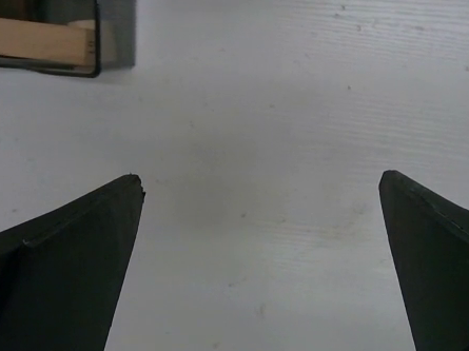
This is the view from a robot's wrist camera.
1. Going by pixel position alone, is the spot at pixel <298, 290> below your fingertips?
yes
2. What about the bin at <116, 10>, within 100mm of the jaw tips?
no
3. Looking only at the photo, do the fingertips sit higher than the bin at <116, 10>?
no
